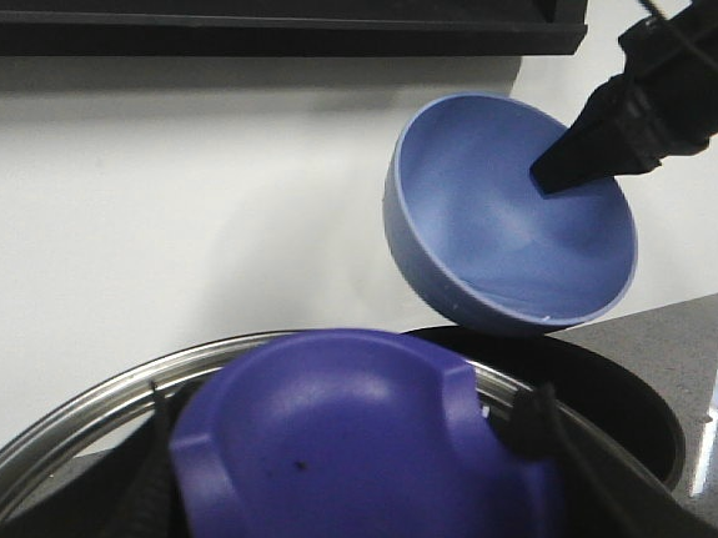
> Check whether the distance from the camera to the point at (697, 317) is below 50 centimeters.
A) No
B) Yes
A
> The point at (139, 502) closer than 17 centimeters to the lens?
A) No
B) Yes
B
> In terms of distance to the camera, which is greater: the point at (165, 46) or the point at (305, 290)?
A) the point at (165, 46)
B) the point at (305, 290)
B
> Work out how far the point at (370, 293) is from the camera's viewpoint.
A) 57 centimeters
B) 121 centimeters
C) 552 centimeters
D) 259 centimeters
A
> Tell me if the point at (651, 262) is farther away than the point at (648, 376).
A) Yes
B) No
A
